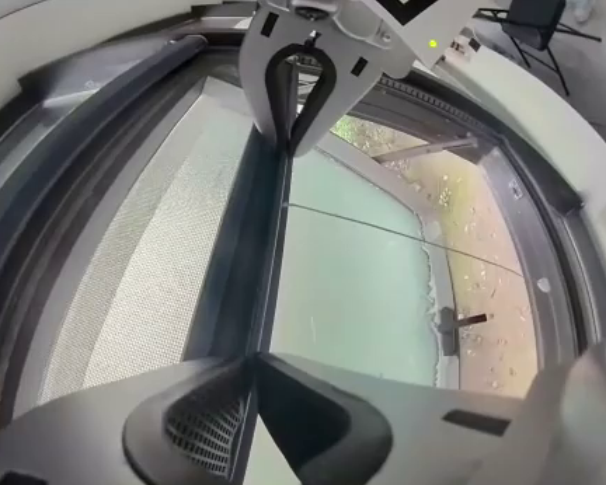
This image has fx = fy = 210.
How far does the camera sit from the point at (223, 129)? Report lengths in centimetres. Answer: Roughly 39.3 centimetres.
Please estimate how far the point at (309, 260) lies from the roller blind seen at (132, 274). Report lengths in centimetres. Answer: Roughly 27.0 centimetres.
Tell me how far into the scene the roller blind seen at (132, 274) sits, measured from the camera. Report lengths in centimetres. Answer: Roughly 19.7 centimetres.
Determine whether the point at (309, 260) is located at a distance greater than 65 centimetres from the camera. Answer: No.
